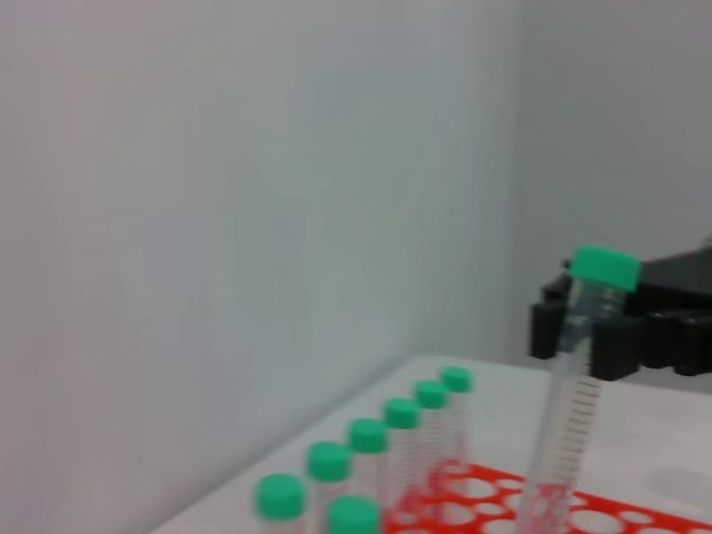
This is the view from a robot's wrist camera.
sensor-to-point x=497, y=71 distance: 38.3 inches
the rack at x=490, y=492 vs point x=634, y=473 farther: Point x=634, y=473
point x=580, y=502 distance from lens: 15.5 inches
